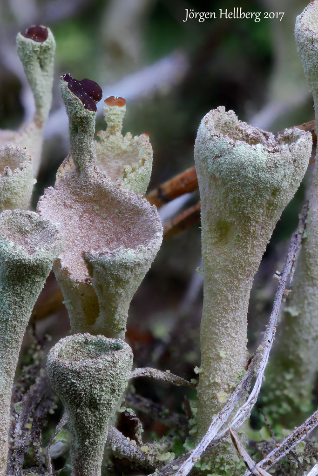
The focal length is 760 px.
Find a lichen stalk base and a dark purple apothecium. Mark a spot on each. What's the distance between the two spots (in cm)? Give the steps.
Lichen stalk base: pixel (237, 241), depth ≈ 4.5 cm
Dark purple apothecium: pixel (84, 91), depth ≈ 4.5 cm
Offset across the image ≈ 1.3 cm
Depth offset = 4.5 - 4.5 = 0.0 cm
Total distance = sqrt(offset across the image^2 + depth offset^2) = sqrt(1.3^2 + 0.0^2) = 1.3 cm
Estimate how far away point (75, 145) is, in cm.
4.7
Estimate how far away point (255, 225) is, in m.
0.04
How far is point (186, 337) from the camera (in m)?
0.07
